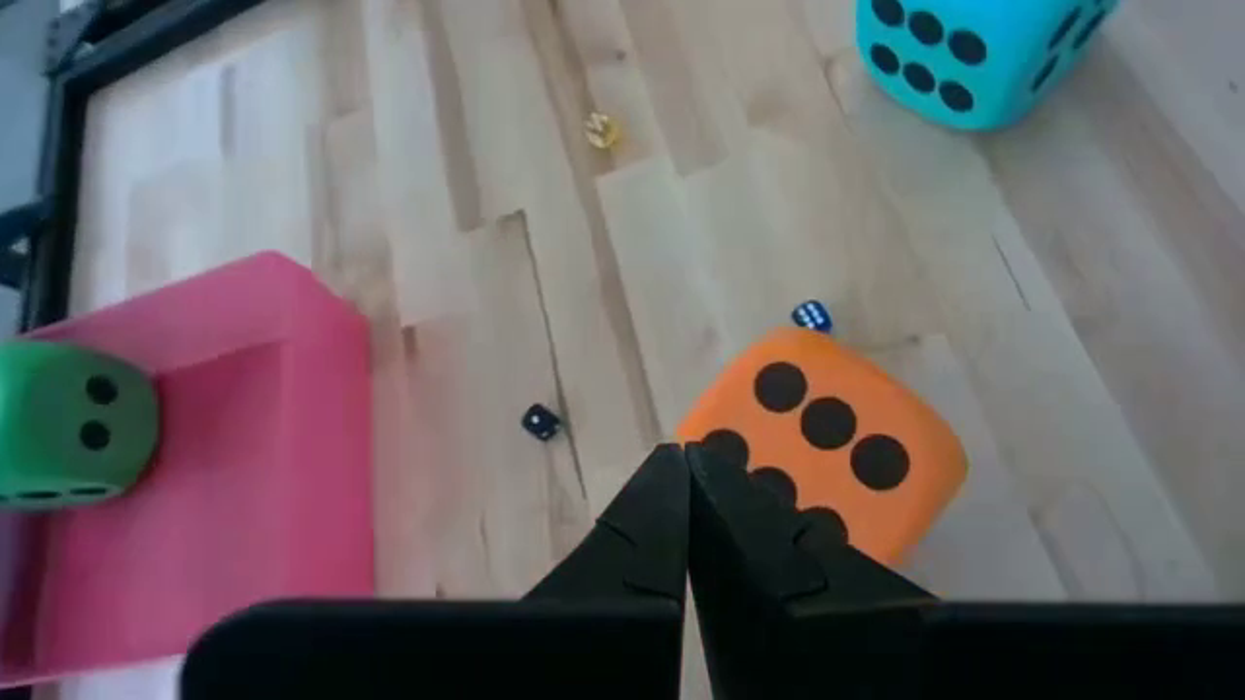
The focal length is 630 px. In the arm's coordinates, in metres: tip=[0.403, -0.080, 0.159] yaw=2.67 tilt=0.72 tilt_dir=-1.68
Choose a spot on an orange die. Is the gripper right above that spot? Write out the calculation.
Orange die: at (827, 457)
Going straight down, the gripper lands at: (775, 521)
Error right in the image ≈ 0.024 m
Error up in the image ≈ 0.015 m
Image right, in the arm's axes = (cos(yaw), sin(yaw)) = (cos(2.67), sin(2.67)) = (-0.891, 0.454)
Image up, in the arm's axes = (-sin(yaw), cos(yaw)) = (-0.454, -0.891)
Move = error right × image right + error up × image up = 0.024 × (-0.891, 0.454) + 0.015 × (-0.454, -0.891) = (-0.028, -0.002) m
New position = tip + move = (0.403, -0.080) + (-0.028, -0.002) = (0.375, -0.082) m
Distance to move = √((-0.028)² + (-0.002)²) = 0.028 m
Lined up (within 0.02 m)? 0.028 ≥ 0.02, so no
